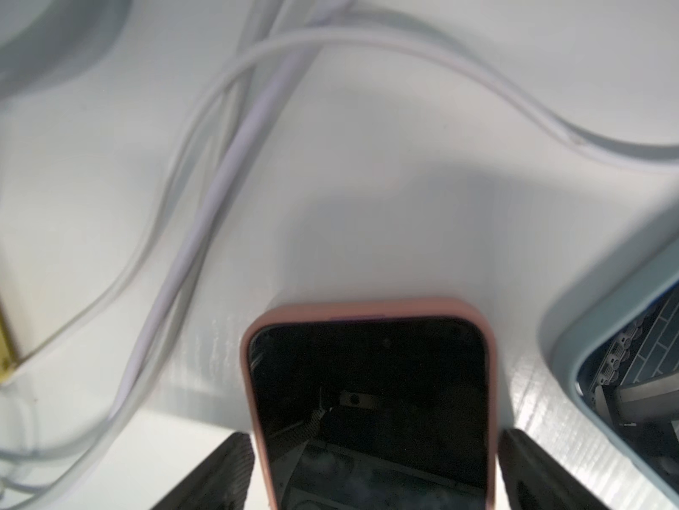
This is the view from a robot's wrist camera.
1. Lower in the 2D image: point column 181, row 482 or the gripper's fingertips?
Point column 181, row 482.
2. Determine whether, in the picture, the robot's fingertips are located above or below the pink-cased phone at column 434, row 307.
Below.
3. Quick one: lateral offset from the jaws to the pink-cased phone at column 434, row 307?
1.5 centimeters right.
